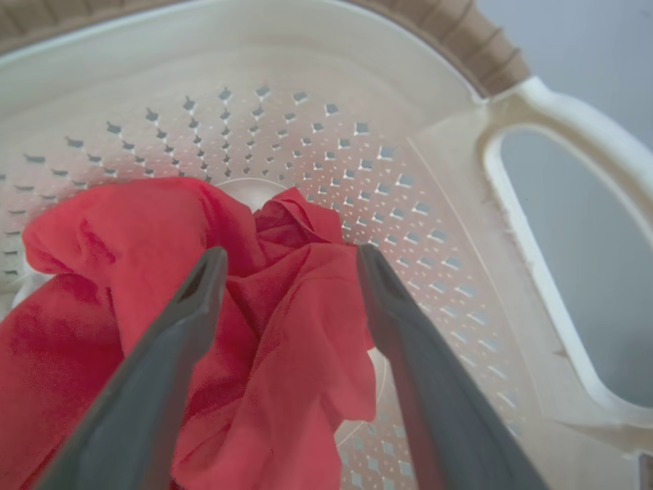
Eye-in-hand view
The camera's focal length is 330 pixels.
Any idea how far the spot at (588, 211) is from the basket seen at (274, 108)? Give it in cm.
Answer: ~30.3 cm
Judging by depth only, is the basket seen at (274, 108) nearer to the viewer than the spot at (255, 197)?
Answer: Yes
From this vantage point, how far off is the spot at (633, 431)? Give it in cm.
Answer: ~11.7 cm
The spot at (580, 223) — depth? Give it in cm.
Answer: ~30.0 cm
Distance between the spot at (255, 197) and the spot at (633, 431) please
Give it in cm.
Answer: ~20.1 cm
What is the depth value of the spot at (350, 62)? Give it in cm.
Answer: ~10.7 cm
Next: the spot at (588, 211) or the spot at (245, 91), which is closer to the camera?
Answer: The spot at (245, 91)
